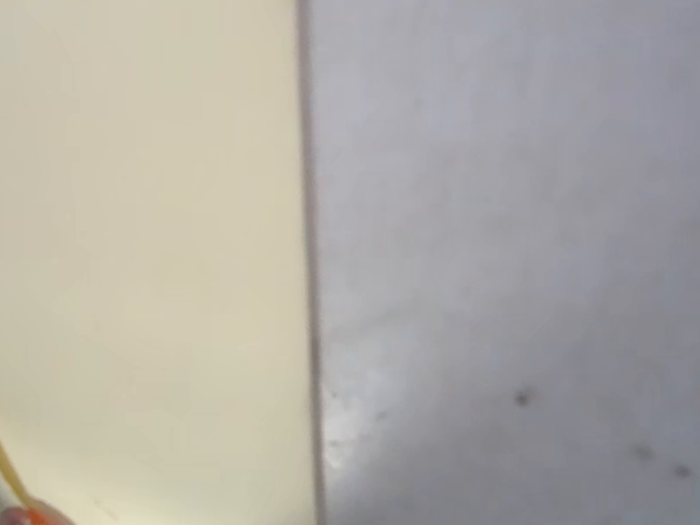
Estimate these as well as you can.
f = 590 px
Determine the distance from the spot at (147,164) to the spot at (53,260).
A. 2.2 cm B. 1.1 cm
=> A
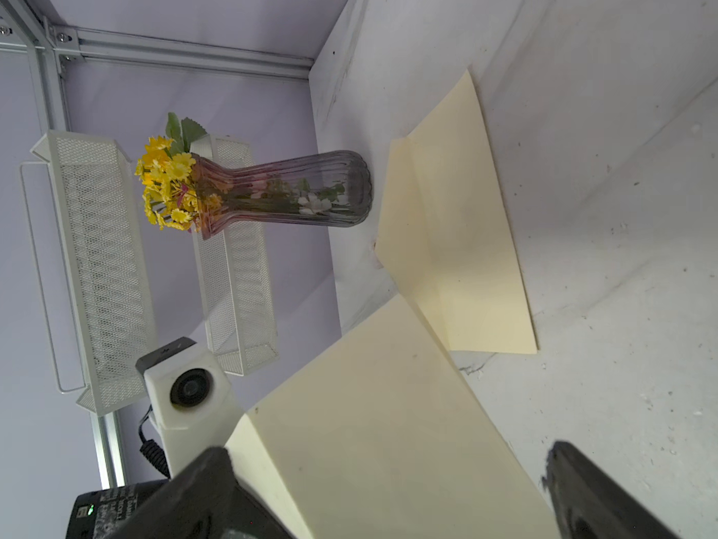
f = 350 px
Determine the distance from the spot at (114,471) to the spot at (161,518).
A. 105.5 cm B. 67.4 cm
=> B
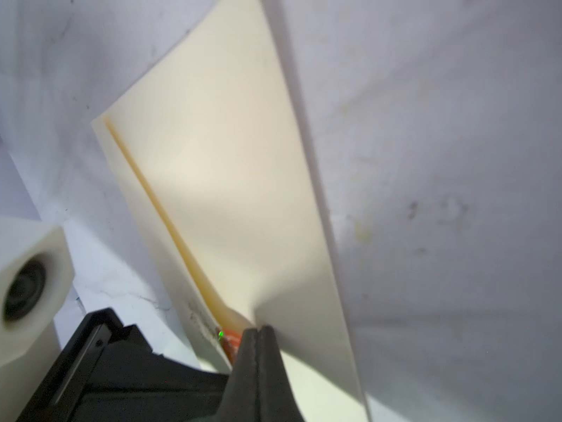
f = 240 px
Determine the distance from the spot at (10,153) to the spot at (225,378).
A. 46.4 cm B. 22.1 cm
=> A
